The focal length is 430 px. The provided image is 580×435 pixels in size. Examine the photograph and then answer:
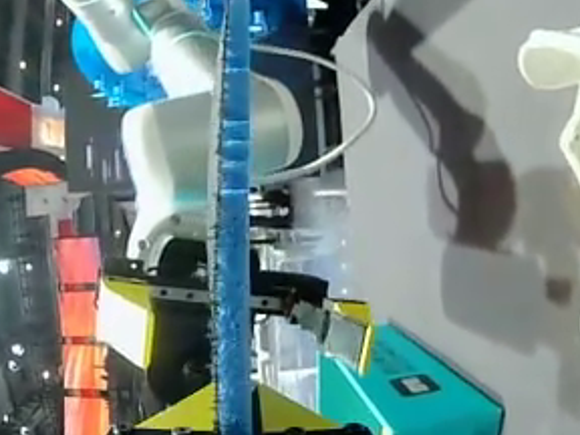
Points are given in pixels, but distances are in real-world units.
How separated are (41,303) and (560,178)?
785.9cm

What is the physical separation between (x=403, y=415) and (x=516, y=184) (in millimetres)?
277

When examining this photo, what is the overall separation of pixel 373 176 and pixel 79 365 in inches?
296.81

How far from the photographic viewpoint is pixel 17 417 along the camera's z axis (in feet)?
17.734

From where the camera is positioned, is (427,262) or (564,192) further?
(427,262)

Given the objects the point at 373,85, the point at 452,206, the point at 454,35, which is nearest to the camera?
the point at 454,35

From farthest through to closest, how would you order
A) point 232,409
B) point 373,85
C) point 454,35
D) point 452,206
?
point 373,85 > point 452,206 > point 454,35 > point 232,409

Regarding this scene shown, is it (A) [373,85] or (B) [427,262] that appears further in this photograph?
(A) [373,85]

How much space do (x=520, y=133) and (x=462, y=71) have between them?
13.4 centimetres

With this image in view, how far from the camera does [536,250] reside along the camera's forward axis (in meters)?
0.373

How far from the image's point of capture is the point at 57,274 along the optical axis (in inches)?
264.69

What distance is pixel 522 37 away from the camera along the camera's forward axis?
35.8 cm

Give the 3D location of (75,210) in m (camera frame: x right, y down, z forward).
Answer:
(-3.746, -0.144, 6.822)

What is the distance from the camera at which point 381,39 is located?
712 millimetres

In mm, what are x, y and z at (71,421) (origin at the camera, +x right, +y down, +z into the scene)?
(-3984, 3788, 6480)

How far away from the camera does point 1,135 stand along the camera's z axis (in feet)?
15.899

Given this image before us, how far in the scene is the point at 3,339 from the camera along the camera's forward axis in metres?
5.407

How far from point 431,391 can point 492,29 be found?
1.411 ft

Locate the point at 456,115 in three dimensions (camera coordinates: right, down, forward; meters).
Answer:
(0.214, -0.130, 0.508)

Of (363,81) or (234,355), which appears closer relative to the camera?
(234,355)

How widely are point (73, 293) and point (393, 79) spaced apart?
738.7cm

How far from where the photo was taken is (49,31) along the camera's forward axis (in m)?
6.517

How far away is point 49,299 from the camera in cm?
665.9
